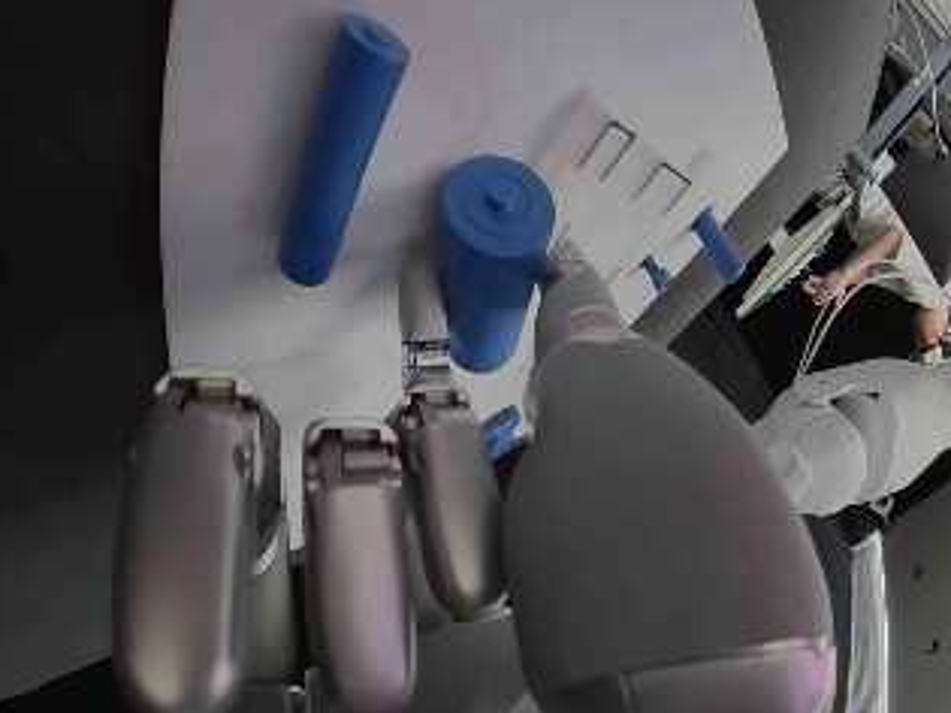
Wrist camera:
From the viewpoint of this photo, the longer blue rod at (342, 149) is 7 cm away.
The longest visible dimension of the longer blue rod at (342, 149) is 5 cm.
